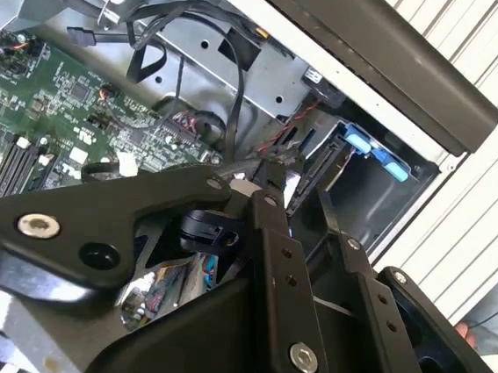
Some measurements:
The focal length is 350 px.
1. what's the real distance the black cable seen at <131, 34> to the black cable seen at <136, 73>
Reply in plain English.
approx 51mm
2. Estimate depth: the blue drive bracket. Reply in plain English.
200mm from the camera.
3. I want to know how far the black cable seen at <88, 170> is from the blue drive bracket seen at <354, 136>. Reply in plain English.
About 161mm apart.
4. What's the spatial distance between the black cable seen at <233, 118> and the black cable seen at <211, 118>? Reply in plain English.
77mm
